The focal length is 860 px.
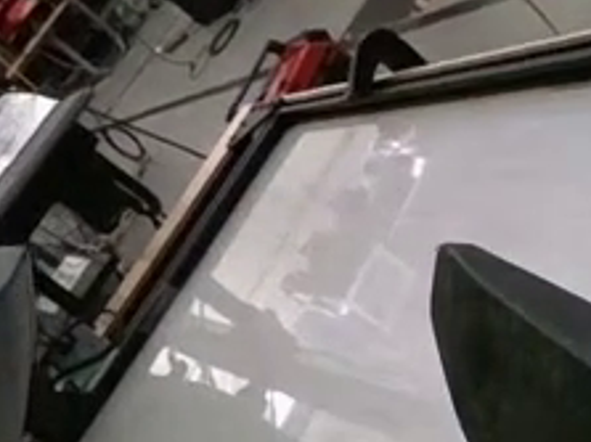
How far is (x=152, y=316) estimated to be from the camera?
860 millimetres

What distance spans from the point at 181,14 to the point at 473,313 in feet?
17.932

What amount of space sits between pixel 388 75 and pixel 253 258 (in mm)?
201

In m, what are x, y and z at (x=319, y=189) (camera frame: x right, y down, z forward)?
(0.017, -0.029, 0.769)

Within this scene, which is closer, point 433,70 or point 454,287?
point 454,287

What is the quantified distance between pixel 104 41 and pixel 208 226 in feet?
15.148

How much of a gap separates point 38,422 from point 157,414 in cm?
15.0

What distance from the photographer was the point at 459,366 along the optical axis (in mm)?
106

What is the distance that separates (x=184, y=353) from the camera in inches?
30.13

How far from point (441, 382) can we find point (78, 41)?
5010mm

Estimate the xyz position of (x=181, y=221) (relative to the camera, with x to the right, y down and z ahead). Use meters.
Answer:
(-0.128, 0.000, 0.947)

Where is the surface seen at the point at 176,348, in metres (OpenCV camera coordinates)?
(-0.110, 0.114, 0.783)

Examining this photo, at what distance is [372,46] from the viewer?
0.789 meters

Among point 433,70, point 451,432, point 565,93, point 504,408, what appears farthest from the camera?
point 433,70

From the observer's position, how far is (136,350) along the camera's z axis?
851 millimetres

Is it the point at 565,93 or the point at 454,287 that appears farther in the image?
the point at 565,93

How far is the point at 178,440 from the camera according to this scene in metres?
0.672

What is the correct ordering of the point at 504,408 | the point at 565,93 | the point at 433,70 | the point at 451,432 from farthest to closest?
the point at 433,70 > the point at 565,93 > the point at 451,432 > the point at 504,408

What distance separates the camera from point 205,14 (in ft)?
16.889

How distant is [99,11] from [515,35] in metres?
3.091

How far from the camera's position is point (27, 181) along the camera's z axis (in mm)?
1175

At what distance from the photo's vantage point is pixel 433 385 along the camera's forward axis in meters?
0.497
